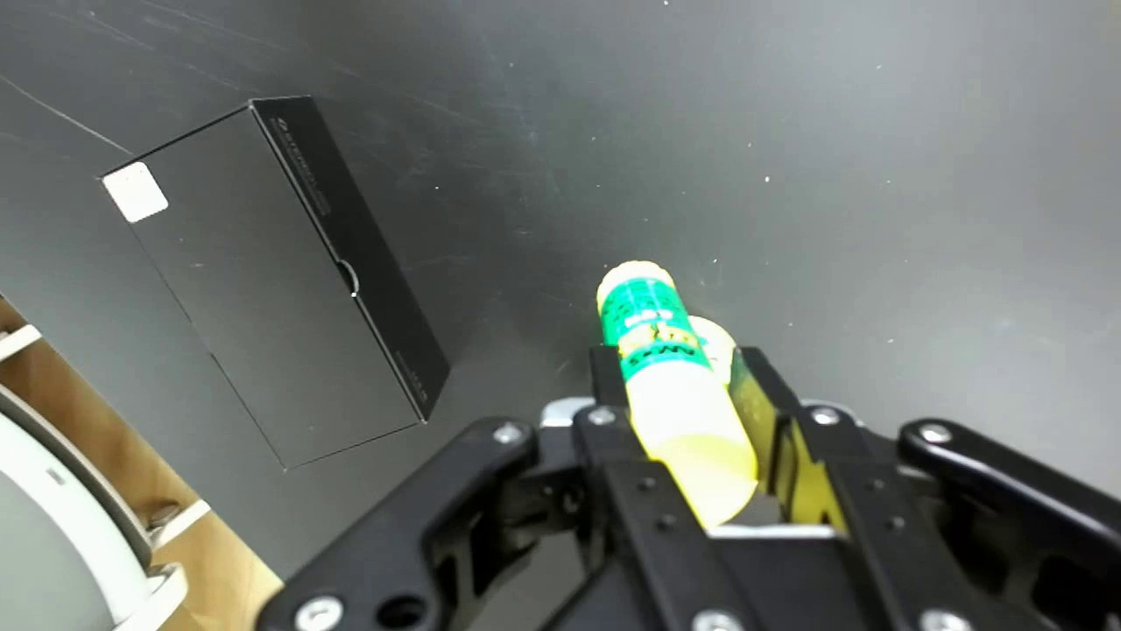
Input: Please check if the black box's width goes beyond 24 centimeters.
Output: No
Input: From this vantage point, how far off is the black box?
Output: Approx. 34.2 centimeters
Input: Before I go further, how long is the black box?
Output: Approx. 19.5 centimeters
